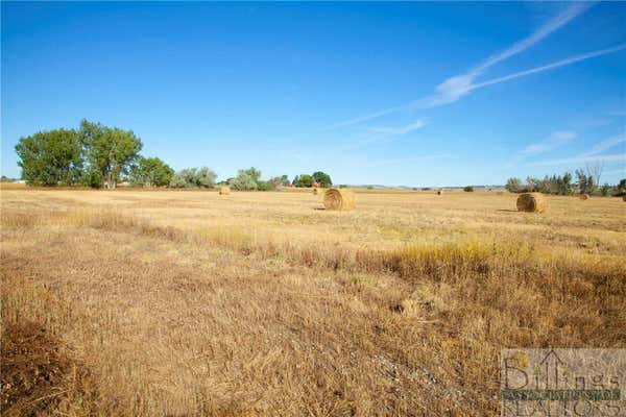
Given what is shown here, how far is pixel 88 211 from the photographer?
617 inches

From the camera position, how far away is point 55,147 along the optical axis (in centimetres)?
7338

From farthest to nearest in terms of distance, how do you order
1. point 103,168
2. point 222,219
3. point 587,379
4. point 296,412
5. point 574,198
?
1. point 103,168
2. point 574,198
3. point 222,219
4. point 587,379
5. point 296,412

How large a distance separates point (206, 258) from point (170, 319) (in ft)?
12.4

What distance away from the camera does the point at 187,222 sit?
1571 cm

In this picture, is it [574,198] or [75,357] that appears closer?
[75,357]

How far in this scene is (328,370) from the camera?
3041mm

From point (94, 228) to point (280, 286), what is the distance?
1101cm

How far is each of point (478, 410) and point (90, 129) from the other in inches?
3972

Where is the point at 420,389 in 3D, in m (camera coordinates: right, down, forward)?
(1.00, 1.68, 2.79)

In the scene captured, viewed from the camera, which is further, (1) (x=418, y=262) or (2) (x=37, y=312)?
(1) (x=418, y=262)

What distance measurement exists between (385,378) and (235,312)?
2382mm

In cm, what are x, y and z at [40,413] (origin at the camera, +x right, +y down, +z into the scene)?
(-220, 165, 242)

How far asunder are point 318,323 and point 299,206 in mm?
24818

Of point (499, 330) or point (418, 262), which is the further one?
point (418, 262)

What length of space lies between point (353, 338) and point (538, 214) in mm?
25341

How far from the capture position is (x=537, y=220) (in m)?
18.0

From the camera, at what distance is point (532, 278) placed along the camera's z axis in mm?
5504

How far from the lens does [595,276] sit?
18.0 ft

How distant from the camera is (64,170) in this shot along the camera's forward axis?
75.5 m

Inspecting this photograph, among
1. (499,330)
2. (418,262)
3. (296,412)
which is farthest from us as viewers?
(418,262)

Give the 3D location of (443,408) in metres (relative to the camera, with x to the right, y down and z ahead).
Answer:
(1.12, 1.71, 2.56)

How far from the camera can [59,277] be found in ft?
19.9
